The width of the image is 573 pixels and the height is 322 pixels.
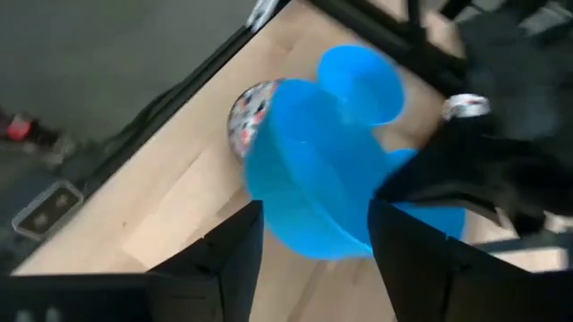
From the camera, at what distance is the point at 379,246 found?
9.3 centimetres

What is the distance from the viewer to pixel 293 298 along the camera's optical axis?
284mm

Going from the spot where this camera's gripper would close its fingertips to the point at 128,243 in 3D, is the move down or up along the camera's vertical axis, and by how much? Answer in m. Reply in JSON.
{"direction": "down", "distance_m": 0.055}

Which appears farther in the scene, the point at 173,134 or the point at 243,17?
the point at 243,17

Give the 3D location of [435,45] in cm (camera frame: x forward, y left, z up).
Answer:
(48.5, -24.2, 19.7)

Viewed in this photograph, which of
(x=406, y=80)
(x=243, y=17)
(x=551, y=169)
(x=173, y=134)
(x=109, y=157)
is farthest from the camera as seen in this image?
(x=406, y=80)

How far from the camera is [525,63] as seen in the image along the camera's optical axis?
11.6 centimetres

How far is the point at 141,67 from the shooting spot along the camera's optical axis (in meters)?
0.34

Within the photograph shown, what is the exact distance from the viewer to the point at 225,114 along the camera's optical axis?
347 mm

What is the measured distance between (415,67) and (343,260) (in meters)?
0.33

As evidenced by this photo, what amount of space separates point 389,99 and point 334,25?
0.17 metres

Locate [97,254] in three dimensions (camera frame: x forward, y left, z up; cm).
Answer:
(25.4, 17.1, -8.1)

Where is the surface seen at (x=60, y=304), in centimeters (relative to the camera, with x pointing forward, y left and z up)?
(3.6, 2.9, -1.8)

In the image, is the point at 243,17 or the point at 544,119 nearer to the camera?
the point at 544,119

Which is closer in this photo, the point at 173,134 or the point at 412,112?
the point at 173,134

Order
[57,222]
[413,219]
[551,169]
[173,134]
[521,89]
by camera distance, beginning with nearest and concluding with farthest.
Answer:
[413,219]
[521,89]
[551,169]
[57,222]
[173,134]

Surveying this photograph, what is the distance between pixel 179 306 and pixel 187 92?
337mm

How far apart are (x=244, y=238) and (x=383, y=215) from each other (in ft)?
0.14

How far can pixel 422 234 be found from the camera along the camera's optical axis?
76 mm

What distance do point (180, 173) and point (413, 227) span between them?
269 millimetres

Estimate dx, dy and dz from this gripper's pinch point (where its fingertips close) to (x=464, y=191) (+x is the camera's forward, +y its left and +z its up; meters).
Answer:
(0.075, -0.100, 0.000)

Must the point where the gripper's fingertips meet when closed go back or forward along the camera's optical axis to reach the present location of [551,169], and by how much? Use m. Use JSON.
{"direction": "forward", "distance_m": 0.046}

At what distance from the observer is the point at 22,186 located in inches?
8.34

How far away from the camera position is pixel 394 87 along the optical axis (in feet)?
1.28

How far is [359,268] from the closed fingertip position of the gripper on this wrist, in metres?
0.24

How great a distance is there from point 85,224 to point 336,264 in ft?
0.80

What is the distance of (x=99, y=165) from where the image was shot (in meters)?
0.28
